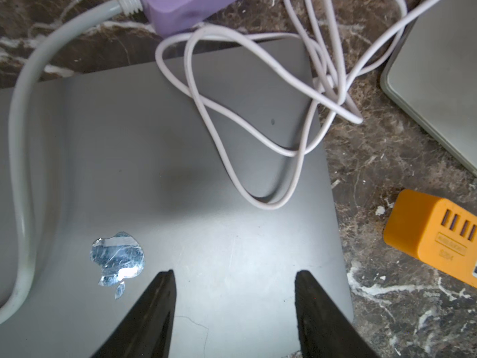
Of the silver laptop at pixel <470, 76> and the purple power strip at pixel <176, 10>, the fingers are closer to the purple power strip.
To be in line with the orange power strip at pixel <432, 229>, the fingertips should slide 0.150 meters right.
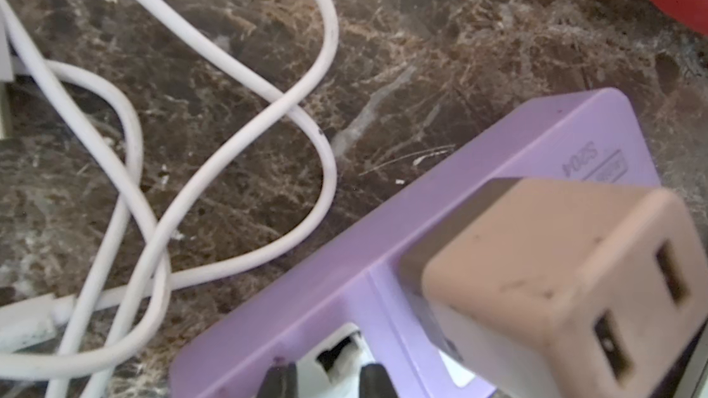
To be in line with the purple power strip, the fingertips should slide 0.075 meters right.
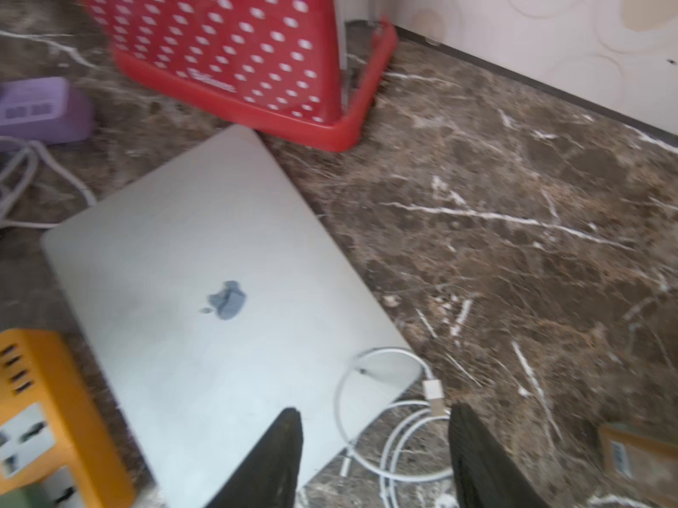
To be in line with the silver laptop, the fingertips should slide 0.131 meters left.
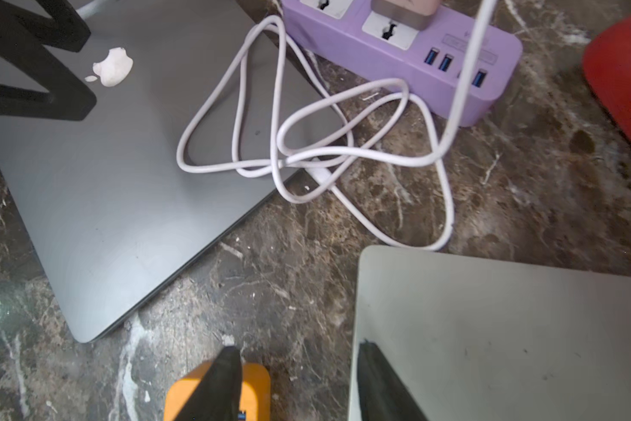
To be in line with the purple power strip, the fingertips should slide 0.024 meters right.
